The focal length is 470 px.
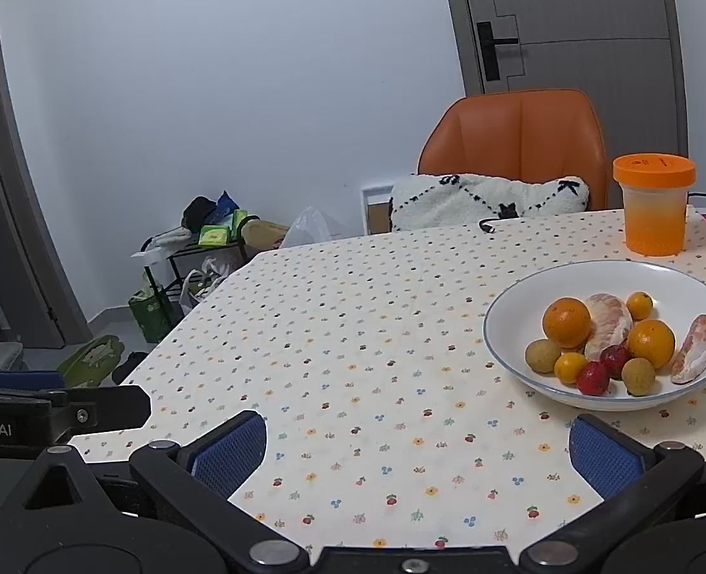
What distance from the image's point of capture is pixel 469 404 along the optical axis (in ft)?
1.125

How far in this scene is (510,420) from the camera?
31.4 cm

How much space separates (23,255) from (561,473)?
313.9 cm

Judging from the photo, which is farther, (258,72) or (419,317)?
(258,72)

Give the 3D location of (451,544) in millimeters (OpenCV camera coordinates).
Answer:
(52, 145, 237)

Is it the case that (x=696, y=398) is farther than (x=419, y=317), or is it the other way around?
(x=419, y=317)

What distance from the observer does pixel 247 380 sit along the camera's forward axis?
45.4 cm

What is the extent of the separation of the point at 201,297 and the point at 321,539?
176.6cm

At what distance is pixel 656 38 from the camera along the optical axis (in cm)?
135.4

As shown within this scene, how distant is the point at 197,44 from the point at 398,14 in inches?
35.56

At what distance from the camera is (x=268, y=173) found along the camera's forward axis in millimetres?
2056

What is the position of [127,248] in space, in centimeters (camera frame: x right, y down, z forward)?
(-127.9, -21.9, 247.3)

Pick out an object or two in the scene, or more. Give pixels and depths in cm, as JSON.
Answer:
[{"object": "shallow white bowl", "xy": [529, 295], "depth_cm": 40.7}, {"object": "counter", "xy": [375, 327], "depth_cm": 48.5}]

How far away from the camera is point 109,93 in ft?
6.790

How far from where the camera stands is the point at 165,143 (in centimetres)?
212.2

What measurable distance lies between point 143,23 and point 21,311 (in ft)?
6.696

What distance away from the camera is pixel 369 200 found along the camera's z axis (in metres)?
1.954

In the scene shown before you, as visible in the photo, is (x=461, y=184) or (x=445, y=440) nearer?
(x=445, y=440)
